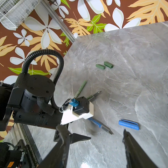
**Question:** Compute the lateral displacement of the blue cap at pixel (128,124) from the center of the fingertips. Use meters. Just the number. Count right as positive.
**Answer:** 0.099

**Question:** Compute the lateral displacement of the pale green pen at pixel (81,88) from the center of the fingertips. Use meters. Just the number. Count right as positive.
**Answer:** -0.063

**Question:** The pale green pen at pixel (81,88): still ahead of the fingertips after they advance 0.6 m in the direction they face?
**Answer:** No.

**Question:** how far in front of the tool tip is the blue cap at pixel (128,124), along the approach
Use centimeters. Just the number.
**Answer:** 13.2

